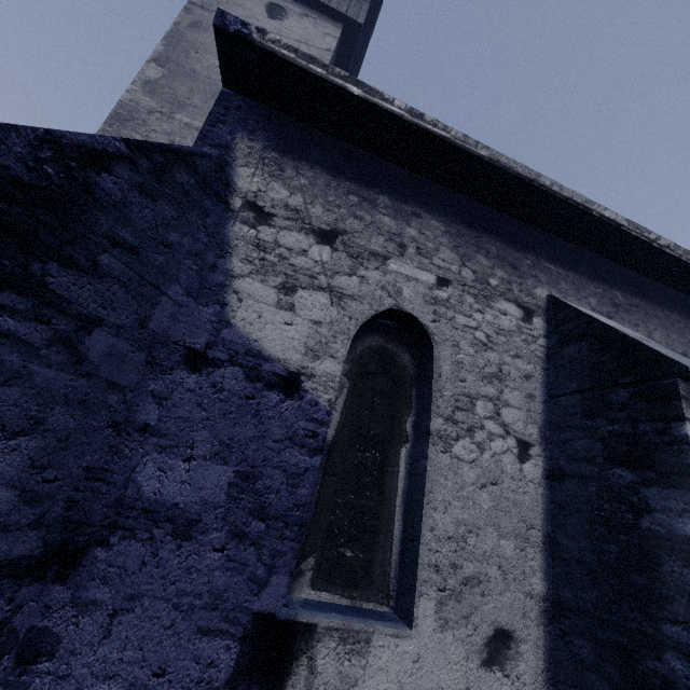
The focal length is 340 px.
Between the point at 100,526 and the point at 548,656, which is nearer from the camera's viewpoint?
the point at 100,526

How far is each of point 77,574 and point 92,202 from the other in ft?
7.70

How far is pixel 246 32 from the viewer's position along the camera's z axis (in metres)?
2.97

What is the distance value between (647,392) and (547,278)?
73.1 inches

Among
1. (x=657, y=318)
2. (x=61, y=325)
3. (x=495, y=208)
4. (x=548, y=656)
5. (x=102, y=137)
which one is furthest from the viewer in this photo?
(x=657, y=318)

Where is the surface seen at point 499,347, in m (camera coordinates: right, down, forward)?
(1.64, 0.03, 3.67)

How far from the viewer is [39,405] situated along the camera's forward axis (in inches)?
79.7

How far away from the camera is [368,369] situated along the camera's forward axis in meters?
3.50

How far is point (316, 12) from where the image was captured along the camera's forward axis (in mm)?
8219

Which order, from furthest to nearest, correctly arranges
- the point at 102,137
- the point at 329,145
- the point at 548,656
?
the point at 329,145
the point at 548,656
the point at 102,137

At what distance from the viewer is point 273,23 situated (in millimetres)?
7664

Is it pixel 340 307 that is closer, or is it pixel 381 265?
pixel 340 307

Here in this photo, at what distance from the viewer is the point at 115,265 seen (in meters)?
2.35

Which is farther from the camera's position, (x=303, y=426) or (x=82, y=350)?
(x=303, y=426)

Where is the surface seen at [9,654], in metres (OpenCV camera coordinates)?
(-1.92, 1.77, 1.97)

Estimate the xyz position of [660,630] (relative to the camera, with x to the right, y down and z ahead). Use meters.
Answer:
(2.09, 1.89, 2.28)

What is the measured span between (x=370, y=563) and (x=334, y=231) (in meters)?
3.10

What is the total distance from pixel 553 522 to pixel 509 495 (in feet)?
1.63

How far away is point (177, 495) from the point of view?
2.44 meters

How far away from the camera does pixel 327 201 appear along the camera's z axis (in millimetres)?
3566

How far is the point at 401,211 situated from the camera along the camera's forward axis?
3.82m

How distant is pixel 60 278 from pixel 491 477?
364cm

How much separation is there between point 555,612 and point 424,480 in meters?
1.58
